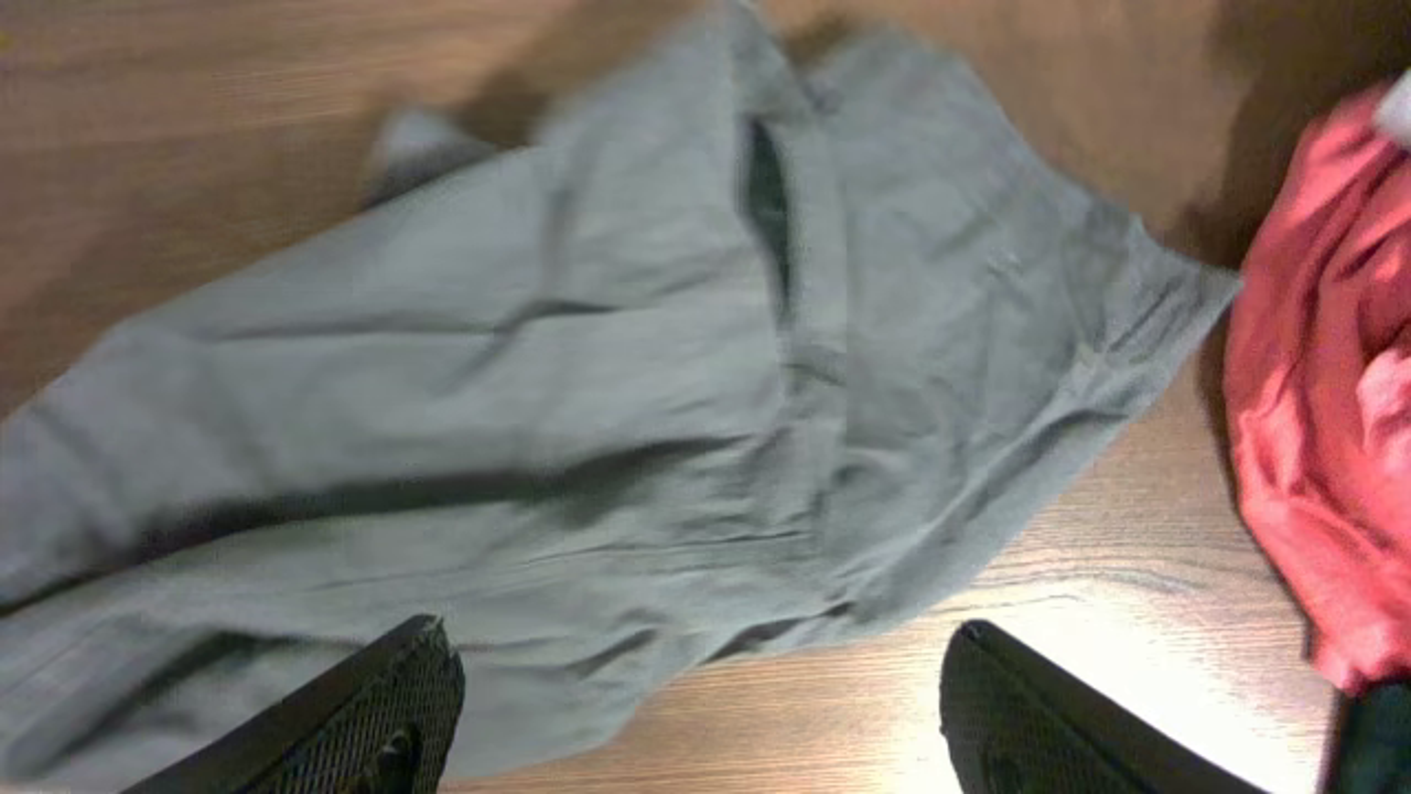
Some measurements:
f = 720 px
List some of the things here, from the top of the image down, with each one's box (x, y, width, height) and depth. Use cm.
1. gray cloth: [0, 7, 1237, 783]; 31.7 cm
2. red cloth: [1224, 86, 187, 607]; 30.6 cm

